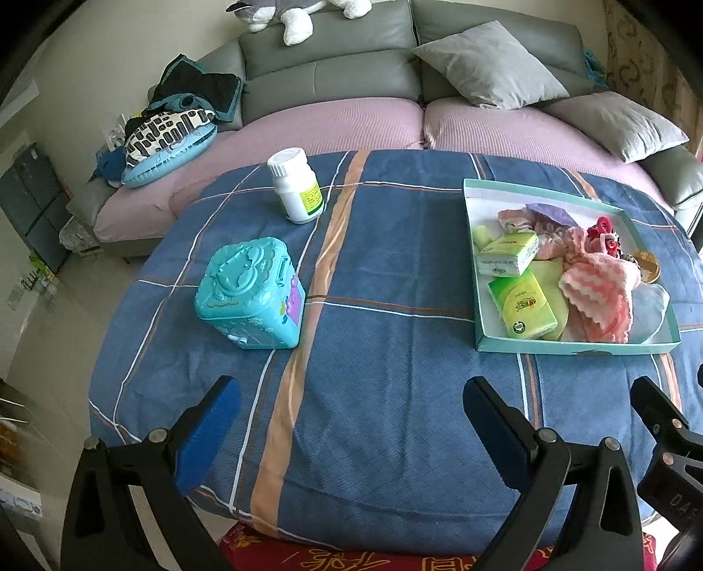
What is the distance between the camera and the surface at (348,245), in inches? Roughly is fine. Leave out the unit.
12

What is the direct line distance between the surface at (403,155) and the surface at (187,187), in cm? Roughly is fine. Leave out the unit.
65

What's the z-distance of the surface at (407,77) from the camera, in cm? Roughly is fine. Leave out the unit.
73

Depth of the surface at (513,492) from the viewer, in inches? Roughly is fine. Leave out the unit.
5

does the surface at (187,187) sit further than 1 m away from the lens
no

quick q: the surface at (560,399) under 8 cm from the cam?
no

